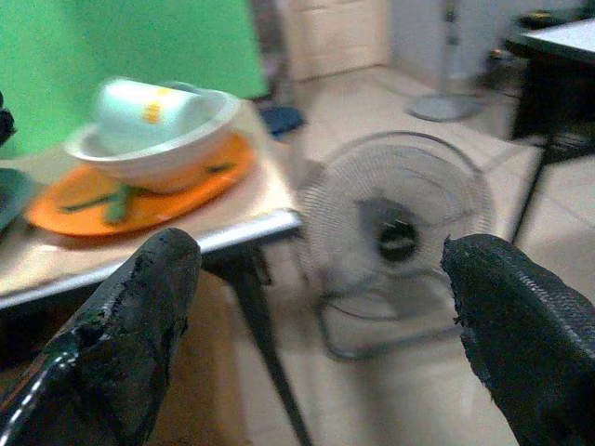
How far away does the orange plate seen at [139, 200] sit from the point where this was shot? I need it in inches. about 14.5 inches
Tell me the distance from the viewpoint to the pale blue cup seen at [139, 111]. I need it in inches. about 13.2 inches
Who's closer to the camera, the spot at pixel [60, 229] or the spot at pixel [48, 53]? the spot at pixel [60, 229]
